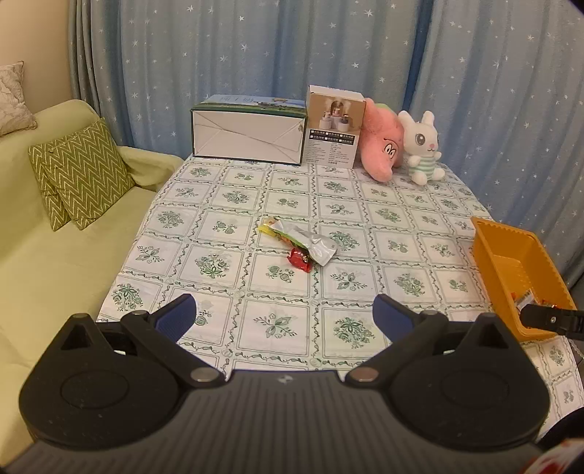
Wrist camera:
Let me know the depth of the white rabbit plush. The camera is 60.7 centimeters from the white rabbit plush.
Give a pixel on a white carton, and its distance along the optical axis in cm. (248, 137), 62.8 centimeters
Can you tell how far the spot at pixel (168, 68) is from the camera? I'd estimate 94.5 centimeters.
